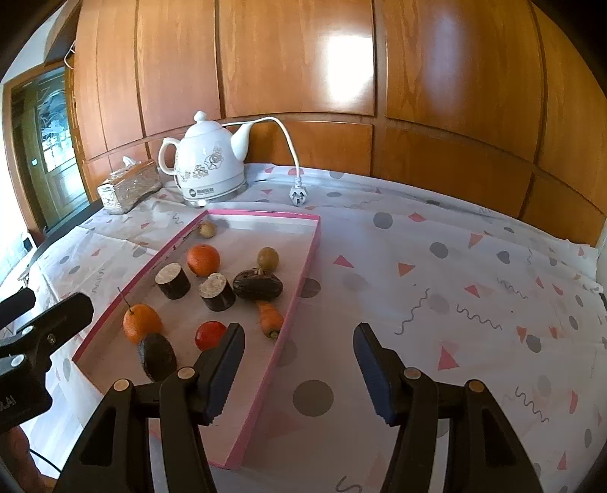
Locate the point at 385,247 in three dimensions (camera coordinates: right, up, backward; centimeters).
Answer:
(12.2, 2.4, -30.9)

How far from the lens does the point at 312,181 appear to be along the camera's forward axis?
479 millimetres

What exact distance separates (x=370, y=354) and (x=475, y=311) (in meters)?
0.220

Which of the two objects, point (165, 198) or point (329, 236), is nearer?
point (329, 236)

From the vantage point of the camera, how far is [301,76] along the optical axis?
1.231ft

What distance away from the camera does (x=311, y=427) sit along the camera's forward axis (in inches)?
5.44

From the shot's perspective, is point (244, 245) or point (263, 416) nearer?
point (263, 416)

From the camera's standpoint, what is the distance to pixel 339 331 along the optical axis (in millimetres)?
206

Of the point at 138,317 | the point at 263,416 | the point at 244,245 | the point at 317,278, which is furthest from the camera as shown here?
the point at 244,245

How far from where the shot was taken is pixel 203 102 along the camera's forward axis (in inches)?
18.80

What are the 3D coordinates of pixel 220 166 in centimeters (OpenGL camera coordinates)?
(-14.9, 19.0, -40.7)

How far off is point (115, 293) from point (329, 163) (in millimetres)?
478

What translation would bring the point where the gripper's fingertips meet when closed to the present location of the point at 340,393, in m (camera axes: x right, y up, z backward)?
(0.032, -0.063, -0.029)

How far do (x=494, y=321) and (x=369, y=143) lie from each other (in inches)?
15.74

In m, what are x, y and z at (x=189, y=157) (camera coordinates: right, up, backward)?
(-0.211, 0.208, -0.386)

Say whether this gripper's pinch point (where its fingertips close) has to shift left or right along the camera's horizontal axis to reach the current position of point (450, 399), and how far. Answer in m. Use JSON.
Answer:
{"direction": "right", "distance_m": 0.054}

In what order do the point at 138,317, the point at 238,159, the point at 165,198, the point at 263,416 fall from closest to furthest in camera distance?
the point at 263,416 → the point at 138,317 → the point at 238,159 → the point at 165,198

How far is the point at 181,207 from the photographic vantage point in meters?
0.441

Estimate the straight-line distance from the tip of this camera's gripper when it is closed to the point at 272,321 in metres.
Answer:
0.064

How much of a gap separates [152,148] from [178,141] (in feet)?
1.193

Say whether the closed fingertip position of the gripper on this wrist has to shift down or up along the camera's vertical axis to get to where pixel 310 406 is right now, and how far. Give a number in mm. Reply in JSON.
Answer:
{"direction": "down", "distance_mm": 69}

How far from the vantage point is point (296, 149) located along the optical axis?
1.605 feet

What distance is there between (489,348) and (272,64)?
0.619 metres

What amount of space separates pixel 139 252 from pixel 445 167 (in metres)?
0.600

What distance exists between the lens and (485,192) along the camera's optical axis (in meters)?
0.367

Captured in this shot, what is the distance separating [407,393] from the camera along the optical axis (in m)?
0.066

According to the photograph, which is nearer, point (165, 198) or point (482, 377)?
point (482, 377)
